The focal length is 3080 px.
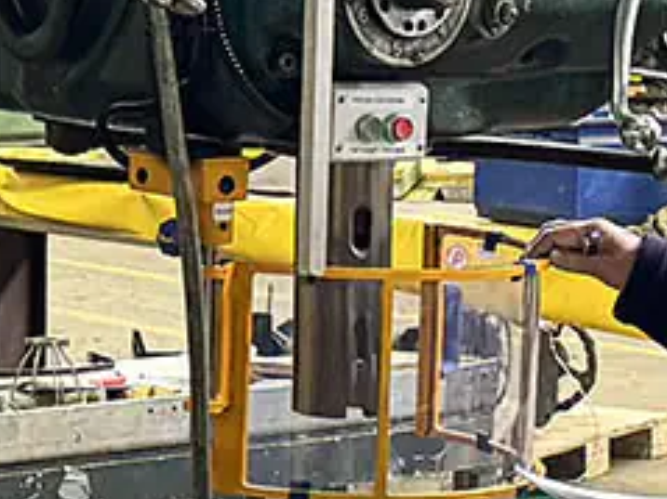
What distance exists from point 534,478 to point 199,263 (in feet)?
1.71

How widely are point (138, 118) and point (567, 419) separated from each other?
440 cm

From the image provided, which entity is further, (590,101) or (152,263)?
(152,263)

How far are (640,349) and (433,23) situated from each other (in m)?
7.17

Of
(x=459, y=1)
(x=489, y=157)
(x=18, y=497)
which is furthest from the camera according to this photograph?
(x=18, y=497)

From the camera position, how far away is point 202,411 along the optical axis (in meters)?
2.11

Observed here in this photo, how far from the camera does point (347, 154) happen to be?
2.08 meters

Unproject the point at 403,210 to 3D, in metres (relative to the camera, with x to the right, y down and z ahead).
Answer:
(0.14, -0.08, 6.26)

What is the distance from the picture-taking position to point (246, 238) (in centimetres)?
603

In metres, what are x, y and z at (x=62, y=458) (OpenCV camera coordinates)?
(-0.38, 0.29, 4.30)

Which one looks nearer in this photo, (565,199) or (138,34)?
(138,34)

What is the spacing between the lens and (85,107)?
222cm

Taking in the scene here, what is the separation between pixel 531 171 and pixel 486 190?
0.11m

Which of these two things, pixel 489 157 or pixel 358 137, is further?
pixel 489 157

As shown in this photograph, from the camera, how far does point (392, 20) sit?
2.06 meters

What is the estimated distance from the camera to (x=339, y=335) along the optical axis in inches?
89.0

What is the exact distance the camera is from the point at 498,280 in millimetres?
2584

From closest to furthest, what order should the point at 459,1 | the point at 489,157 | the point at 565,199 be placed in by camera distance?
the point at 459,1, the point at 489,157, the point at 565,199

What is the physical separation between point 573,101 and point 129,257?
907 centimetres

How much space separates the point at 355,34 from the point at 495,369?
0.80 m

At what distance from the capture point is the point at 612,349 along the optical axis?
29.9 ft

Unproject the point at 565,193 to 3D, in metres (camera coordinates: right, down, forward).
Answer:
(0.43, -0.10, 5.69)

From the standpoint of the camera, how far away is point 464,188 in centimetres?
676
